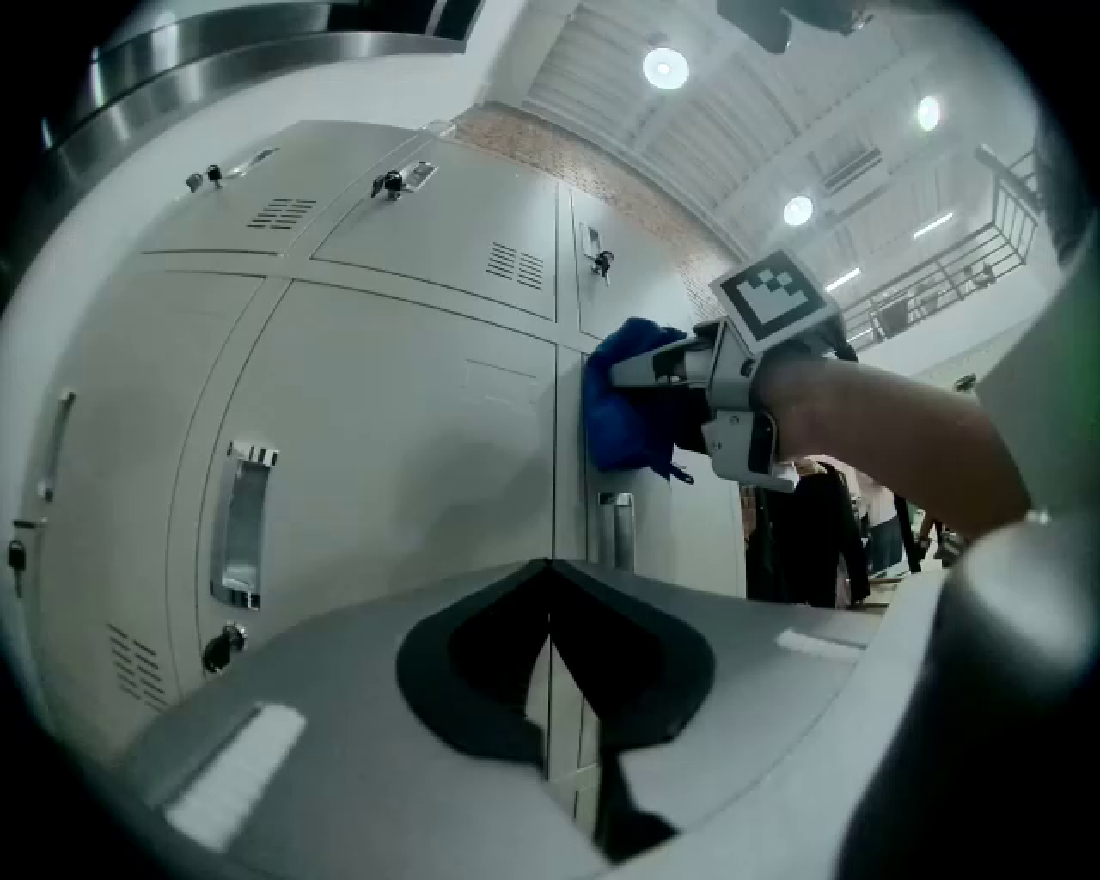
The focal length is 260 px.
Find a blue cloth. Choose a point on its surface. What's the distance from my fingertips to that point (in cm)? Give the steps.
Where the fingertips would meet: pixel (568, 556), depth ≈ 11.0 cm
Blue cloth: pixel (631, 432), depth ≈ 21.5 cm
Ahead = object depth - fingertip depth = 21.5 - 11.0 = 10.5 cm
Right of the fingertips ≈ 6.1 cm
Down from the fingertips ≈ -5.8 cm
Distance = √(ahead² + right² + down²) = √(10.5² + 6.1² + (-5.8)²) = 13.5 cm
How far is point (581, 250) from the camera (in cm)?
34.6
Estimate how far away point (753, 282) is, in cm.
12.7
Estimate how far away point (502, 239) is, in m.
0.275
